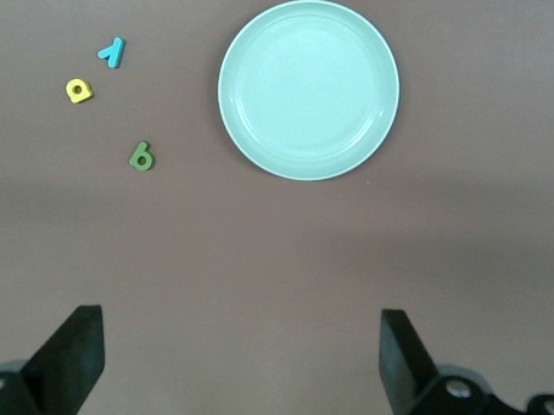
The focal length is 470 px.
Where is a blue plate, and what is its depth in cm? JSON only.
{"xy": [307, 90], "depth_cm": 53.7}
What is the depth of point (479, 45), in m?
0.527
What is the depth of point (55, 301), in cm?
60.2
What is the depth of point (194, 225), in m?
0.577
